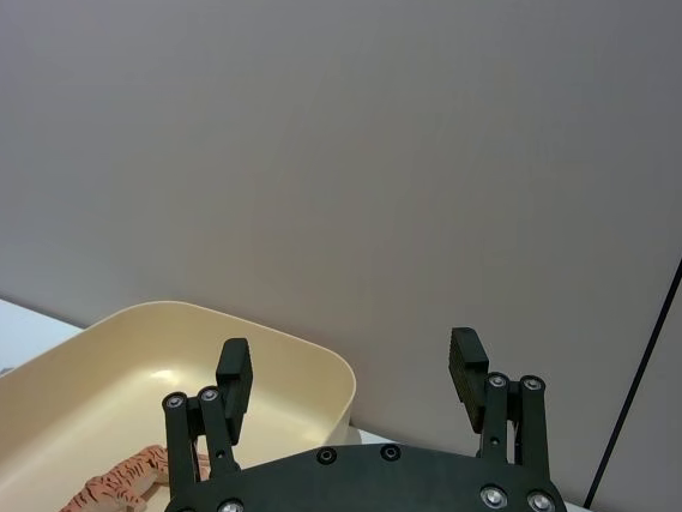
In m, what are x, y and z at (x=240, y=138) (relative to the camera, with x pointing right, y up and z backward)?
(-0.084, 0.098, -0.390)

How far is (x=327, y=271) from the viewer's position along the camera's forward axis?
40.6 cm

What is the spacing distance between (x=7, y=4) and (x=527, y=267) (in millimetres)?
510

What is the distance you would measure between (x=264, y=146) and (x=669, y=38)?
28.4 cm

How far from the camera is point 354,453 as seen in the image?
0.116 m

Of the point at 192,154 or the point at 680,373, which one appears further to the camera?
the point at 192,154

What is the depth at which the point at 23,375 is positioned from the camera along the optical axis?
375 millimetres

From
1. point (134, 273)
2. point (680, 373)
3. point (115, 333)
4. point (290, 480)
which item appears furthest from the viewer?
point (134, 273)

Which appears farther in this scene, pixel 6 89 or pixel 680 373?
pixel 6 89

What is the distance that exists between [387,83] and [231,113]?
13.3 centimetres

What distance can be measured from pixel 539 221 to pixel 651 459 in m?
0.210

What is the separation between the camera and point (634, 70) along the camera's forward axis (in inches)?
11.13

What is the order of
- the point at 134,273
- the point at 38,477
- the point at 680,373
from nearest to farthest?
the point at 680,373
the point at 38,477
the point at 134,273

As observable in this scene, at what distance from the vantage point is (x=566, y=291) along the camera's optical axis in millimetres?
342

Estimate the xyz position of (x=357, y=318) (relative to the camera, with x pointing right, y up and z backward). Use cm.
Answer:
(1.5, -5.4, -41.3)

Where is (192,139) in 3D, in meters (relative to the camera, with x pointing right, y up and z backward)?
(-0.129, 0.101, -0.407)

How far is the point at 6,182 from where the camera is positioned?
20.01 inches

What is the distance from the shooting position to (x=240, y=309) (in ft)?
1.501

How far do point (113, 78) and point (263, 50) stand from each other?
0.503 ft

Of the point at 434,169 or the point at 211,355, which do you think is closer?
the point at 434,169

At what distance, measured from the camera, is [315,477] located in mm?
111

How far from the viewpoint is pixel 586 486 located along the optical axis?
1.278 feet

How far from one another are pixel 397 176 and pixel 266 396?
0.796 ft
